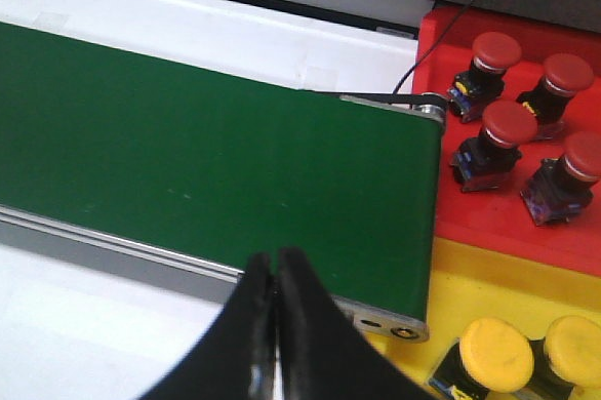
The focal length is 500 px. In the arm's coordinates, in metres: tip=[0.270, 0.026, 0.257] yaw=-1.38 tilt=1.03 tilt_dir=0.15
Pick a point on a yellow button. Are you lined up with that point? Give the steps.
Yellow button: at (495, 353)
Going straight down, the gripper lands: below the picture
Offset right in the picture ≈ 0.121 m
Offset up in the picture ≈ 0.036 m
Picture right, in the arm's axes = (cos(yaw), sin(yaw)) = (cos(-1.38), sin(-1.38)) = (0.190, -0.982)
Picture up, in the arm's axes = (-sin(yaw), cos(yaw)) = (0.982, 0.190)
Move = offset right × picture right + offset up × picture up = 0.121 × (0.190, -0.982) + 0.036 × (0.982, 0.190) = (0.058, -0.112) m
New position = tip + move = (0.270, 0.026) + (0.058, -0.112) = (0.328, -0.086) m
Distance to move = √(0.058² + (-0.112)²) = 0.126 m
Lined up (within 0.02 m)? 0.126 ≥ 0.02, so no
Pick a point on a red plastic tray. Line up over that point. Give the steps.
Red plastic tray: at (491, 220)
Going straight down, the gripper lands: below the picture
Offset right in the picture ≈ 0.181 m
Offset up in the picture ≈ 0.160 m
Picture right, in the arm's axes = (cos(yaw), sin(yaw)) = (cos(-1.38), sin(-1.38)) = (0.190, -0.982)
Picture up, in the arm's axes = (-sin(yaw), cos(yaw)) = (0.982, 0.190)
Move = offset right × picture right + offset up × picture up = 0.181 × (0.190, -0.982) + 0.160 × (0.982, 0.190) = (0.192, -0.147) m
New position = tip + move = (0.270, 0.026) + (0.192, -0.147) = (0.462, -0.121) m
Distance to move = √(0.192² + (-0.147)²) = 0.242 m
Lined up before moving (within 0.02 m)? 0.242 ≥ 0.02, so no
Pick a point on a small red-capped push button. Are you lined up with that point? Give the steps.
Small red-capped push button: at (510, 123)
Going straight down, the gripper lands: below the picture
Offset right in the picture ≈ 0.174 m
Offset up in the picture ≈ 0.193 m
Picture right, in the arm's axes = (cos(yaw), sin(yaw)) = (cos(-1.38), sin(-1.38)) = (0.190, -0.982)
Picture up, in the arm's axes = (-sin(yaw), cos(yaw)) = (0.982, 0.190)
Move = offset right × picture right + offset up × picture up = 0.174 × (0.190, -0.982) + 0.193 × (0.982, 0.190) = (0.223, -0.134) m
New position = tip + move = (0.270, 0.026) + (0.223, -0.134) = (0.493, -0.108) m
Distance to move = √(0.223² + (-0.134)²) = 0.260 m
Lined up (within 0.02 m)? 0.260 ≥ 0.02, so no
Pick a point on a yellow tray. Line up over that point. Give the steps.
Yellow tray: at (477, 282)
Going straight down, the gripper lands: below the picture
Offset right in the picture ≈ 0.156 m
Offset up in the picture ≈ 0.108 m
Picture right, in the arm's axes = (cos(yaw), sin(yaw)) = (cos(-1.38), sin(-1.38)) = (0.190, -0.982)
Picture up, in the arm's axes = (-sin(yaw), cos(yaw)) = (0.982, 0.190)
Move = offset right × picture right + offset up × picture up = 0.156 × (0.190, -0.982) + 0.108 × (0.982, 0.190) = (0.136, -0.133) m
New position = tip + move = (0.270, 0.026) + (0.136, -0.133) = (0.406, -0.107) m
Distance to move = √(0.136² + (-0.133)²) = 0.190 m
Lined up before moving (within 0.02 m)? 0.190 ≥ 0.02, so no
